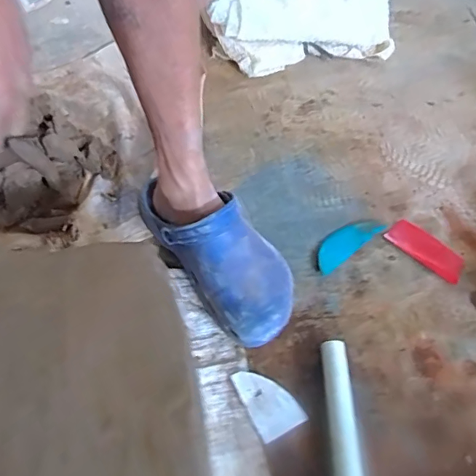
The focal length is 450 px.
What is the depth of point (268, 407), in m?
0.51
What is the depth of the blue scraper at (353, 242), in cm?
62.5
